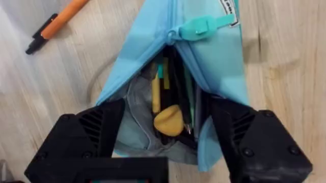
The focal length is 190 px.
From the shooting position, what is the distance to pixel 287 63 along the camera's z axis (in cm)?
23.2

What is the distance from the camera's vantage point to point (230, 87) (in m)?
0.177

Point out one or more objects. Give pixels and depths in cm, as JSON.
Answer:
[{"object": "bag", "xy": [168, 119], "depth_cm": 22.7}]

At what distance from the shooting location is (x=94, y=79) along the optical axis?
0.249 meters

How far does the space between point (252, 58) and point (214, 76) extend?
8.7cm

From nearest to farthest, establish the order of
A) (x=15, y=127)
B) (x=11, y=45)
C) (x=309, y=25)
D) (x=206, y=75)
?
1. (x=206, y=75)
2. (x=309, y=25)
3. (x=11, y=45)
4. (x=15, y=127)

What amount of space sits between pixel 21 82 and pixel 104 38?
0.436 ft

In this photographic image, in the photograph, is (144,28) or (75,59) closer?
(144,28)

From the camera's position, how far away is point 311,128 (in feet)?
0.829

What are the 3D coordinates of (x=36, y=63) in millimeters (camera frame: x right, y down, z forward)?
(-171, -33, 247)

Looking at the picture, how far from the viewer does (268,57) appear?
0.757 feet

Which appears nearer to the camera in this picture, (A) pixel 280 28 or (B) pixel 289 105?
(A) pixel 280 28

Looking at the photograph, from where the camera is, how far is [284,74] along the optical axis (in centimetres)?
23.6

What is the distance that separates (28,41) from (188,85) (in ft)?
0.695

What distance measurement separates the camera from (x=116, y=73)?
189 millimetres

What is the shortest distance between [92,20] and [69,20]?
0.095 ft

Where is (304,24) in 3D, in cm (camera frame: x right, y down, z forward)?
(16.3, -7.6, 21.9)

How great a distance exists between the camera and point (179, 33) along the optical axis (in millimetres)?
173
